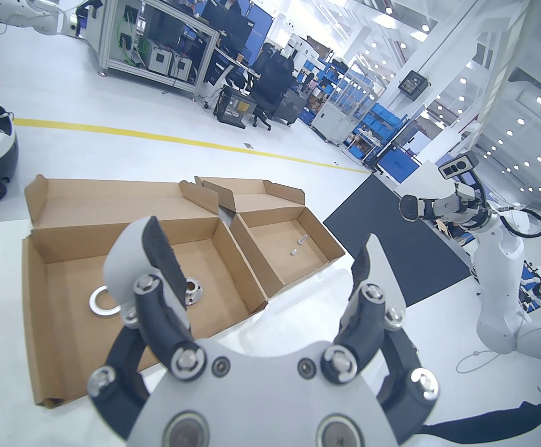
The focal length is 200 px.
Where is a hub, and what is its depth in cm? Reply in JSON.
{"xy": [192, 290], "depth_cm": 36.5}
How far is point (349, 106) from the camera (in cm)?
537.0
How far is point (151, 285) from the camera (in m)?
0.079
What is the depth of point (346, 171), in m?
4.891
